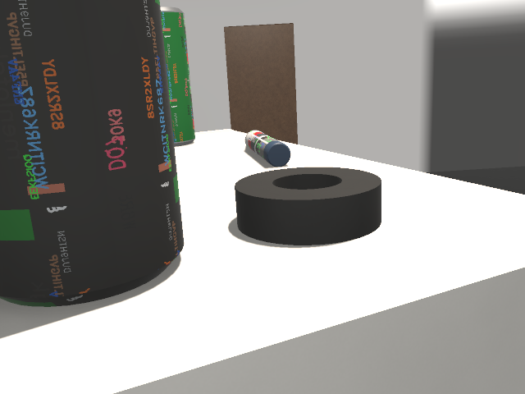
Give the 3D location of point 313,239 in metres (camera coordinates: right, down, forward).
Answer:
(0.021, 0.017, 0.195)

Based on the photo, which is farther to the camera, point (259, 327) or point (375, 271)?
point (375, 271)

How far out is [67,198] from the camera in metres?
0.141

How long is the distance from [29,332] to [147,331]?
3.4 cm

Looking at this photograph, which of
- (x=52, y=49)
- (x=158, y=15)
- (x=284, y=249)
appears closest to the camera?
(x=52, y=49)

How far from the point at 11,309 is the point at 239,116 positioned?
9.673ft

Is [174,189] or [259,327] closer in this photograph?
[259,327]

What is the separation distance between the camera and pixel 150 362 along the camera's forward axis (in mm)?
120

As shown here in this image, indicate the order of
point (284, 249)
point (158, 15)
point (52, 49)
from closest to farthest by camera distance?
point (52, 49) < point (158, 15) < point (284, 249)

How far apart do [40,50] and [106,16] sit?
0.068ft

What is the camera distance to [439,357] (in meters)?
0.154

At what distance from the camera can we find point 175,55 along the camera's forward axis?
47.2cm

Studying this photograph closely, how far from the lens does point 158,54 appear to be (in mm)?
160

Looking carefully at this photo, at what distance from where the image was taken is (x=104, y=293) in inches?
6.08

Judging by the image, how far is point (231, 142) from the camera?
50.2 centimetres

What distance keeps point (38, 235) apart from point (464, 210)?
7.23 inches

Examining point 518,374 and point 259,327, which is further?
point 518,374

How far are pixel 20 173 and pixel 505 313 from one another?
0.160 m

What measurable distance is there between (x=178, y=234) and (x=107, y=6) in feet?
0.260

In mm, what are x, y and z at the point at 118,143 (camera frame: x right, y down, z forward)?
(-43, -16, 146)

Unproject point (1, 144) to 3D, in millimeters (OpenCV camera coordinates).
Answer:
(-73, -15, 136)

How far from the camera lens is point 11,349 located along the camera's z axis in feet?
0.429

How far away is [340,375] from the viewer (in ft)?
0.451
